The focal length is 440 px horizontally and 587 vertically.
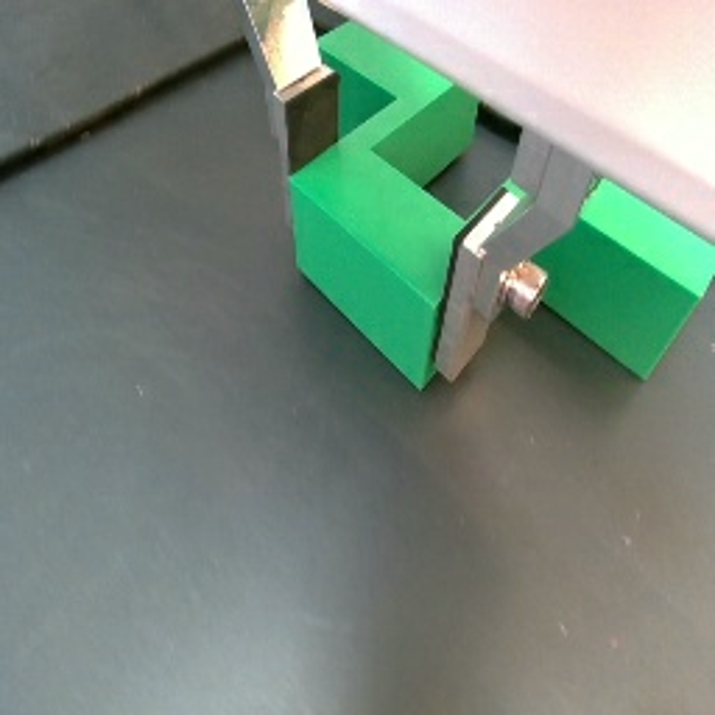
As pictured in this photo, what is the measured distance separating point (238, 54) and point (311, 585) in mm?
245

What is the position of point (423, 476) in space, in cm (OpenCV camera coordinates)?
(2.1, 2.5, 12.6)

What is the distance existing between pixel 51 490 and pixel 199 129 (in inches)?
5.94

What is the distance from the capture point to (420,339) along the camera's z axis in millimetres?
136

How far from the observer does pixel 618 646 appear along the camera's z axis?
0.340ft

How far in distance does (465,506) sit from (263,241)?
0.359ft

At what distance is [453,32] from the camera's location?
2.86 inches

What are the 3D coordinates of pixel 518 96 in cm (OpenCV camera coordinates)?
(2.7, -3.2, 7.0)

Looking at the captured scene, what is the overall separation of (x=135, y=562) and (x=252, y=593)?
32mm

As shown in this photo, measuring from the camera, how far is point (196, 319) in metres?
0.156

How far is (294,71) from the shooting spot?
145mm

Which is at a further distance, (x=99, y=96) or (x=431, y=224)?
(x=99, y=96)

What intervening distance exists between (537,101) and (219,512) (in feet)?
0.342

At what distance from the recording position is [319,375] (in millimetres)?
144

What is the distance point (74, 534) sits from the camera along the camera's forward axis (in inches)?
4.62

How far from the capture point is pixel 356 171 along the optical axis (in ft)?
0.512

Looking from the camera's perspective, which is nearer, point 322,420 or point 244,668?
point 244,668

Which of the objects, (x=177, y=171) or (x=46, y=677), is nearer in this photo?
(x=46, y=677)

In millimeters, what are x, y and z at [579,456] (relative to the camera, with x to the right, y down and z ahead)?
(68, 21, 129)

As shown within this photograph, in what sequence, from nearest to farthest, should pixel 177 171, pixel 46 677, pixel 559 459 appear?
pixel 46 677
pixel 559 459
pixel 177 171

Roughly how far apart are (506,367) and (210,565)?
0.102 m

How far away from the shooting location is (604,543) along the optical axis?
116mm

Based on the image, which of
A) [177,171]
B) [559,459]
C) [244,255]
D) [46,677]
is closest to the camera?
[46,677]
